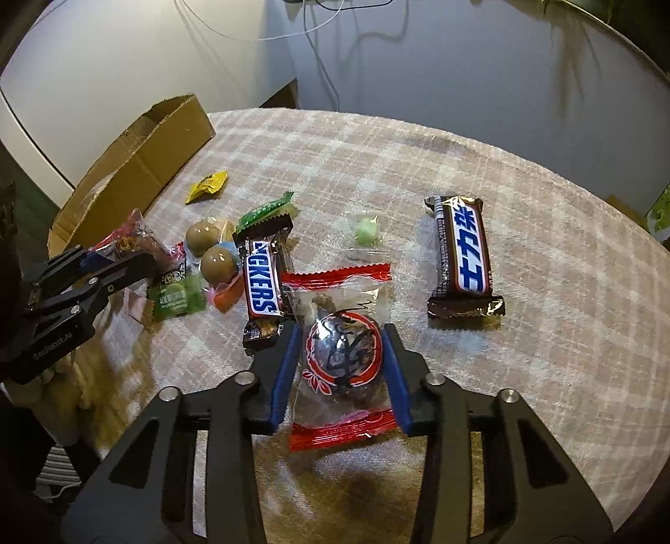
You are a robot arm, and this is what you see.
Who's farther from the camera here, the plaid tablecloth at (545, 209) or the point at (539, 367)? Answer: The plaid tablecloth at (545, 209)
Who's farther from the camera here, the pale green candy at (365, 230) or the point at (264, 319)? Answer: The pale green candy at (365, 230)
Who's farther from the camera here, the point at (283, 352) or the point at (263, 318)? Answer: The point at (263, 318)
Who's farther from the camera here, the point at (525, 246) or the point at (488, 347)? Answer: The point at (525, 246)
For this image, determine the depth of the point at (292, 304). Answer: 12.8 cm
